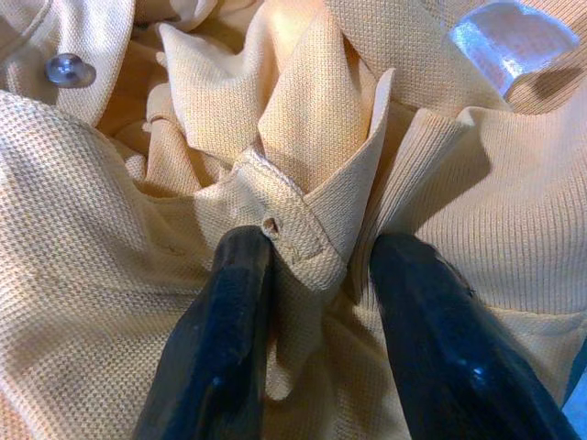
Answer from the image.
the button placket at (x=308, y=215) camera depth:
8.2 cm
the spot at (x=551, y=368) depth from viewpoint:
8.3 cm
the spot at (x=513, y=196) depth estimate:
9.4 cm
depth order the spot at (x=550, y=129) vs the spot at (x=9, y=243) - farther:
the spot at (x=550, y=129)
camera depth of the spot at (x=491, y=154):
10.2 cm
